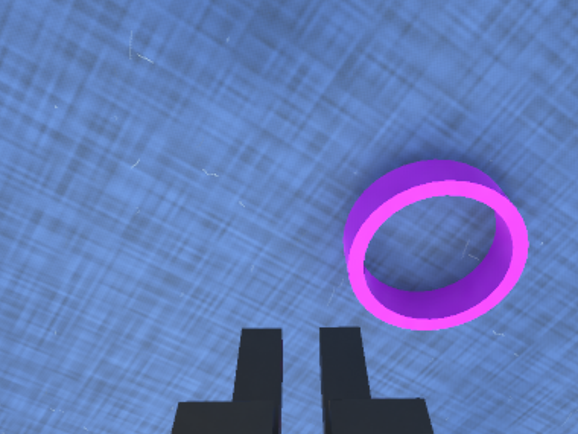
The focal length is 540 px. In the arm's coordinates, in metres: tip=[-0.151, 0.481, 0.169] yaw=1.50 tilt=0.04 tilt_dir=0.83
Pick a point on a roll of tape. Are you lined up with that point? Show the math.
Roll of tape: pixel (460, 293)
Where the gripper would land: (291, 157)
Offset right in the image: about 0.093 m
Offset up in the image: about -0.080 m
Image right, in the arm's axes = (cos(yaw), sin(yaw)) = (cos(1.50), sin(1.50)) = (0.071, 0.997)
Image up, in the arm's axes = (-sin(yaw), cos(yaw)) = (-0.997, 0.071)
Move = offset right * image right + offset up * image up = 0.093 * (0.071, 0.997) + (-0.080) * (-0.997, 0.071) = (0.086, 0.087) m
Goal = tip + move = (-0.151, 0.481) + (0.086, 0.087) = (-0.065, 0.568) m
Distance to move = sqrt(0.086^2 + 0.087^2) = 0.122 m
Lined up (within 0.02 m)? 0.122 >= 0.02, so no
